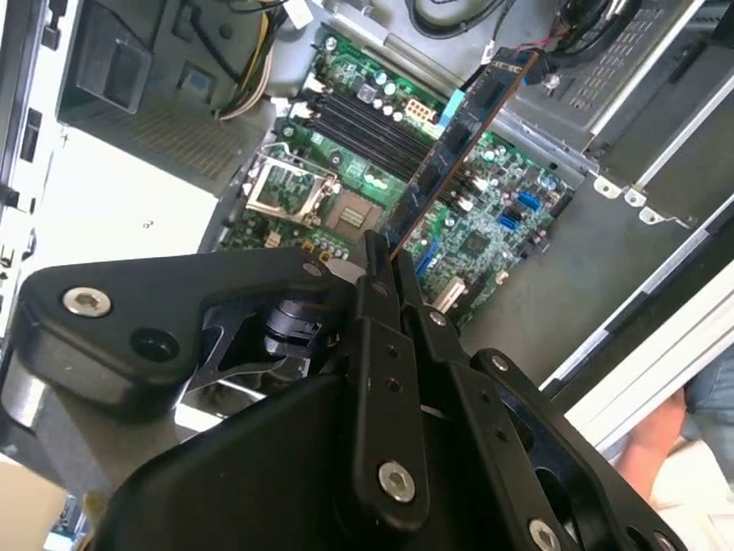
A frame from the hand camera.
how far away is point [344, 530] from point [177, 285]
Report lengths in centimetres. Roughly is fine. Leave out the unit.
5
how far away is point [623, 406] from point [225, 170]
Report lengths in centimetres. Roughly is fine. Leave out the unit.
29
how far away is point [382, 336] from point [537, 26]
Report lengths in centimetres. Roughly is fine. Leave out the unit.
34
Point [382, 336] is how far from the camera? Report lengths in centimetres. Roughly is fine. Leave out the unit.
9
